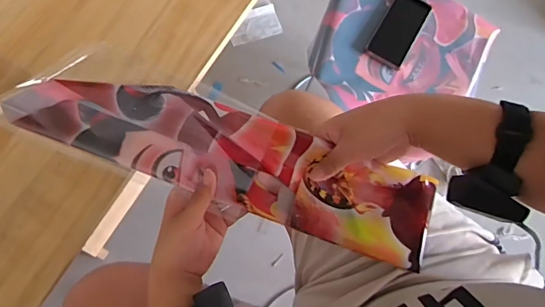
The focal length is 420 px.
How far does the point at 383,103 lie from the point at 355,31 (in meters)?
0.417

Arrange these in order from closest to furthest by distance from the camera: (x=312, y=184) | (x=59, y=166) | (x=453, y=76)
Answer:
(x=312, y=184) < (x=59, y=166) < (x=453, y=76)

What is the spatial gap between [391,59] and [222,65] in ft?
1.933

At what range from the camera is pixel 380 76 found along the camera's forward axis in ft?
2.671

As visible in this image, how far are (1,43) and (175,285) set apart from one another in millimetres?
468

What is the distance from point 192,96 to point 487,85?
46.31 inches

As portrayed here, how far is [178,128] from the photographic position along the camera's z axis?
0.468 m

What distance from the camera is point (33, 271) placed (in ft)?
1.826

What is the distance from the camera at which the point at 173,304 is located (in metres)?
0.456

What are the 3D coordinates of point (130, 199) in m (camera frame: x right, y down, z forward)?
(-0.370, 0.120, 1.078)

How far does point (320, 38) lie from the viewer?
2.726ft

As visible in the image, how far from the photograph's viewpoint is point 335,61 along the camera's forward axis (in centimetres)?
82.1

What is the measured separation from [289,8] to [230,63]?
0.266 m

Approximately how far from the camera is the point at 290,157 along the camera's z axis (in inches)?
19.52

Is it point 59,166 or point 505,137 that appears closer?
point 505,137

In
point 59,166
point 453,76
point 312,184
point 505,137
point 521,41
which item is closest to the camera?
point 505,137

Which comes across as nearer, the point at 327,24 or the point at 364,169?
the point at 364,169

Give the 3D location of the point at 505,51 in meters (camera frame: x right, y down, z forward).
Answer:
(0.715, -0.314, 1.373)

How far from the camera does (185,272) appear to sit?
0.463 meters

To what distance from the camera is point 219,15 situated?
697 millimetres

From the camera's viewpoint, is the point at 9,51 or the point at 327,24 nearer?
the point at 9,51

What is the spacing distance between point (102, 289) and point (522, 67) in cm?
135.5

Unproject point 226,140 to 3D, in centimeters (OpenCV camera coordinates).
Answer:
(-5.2, -1.5, 47.5)
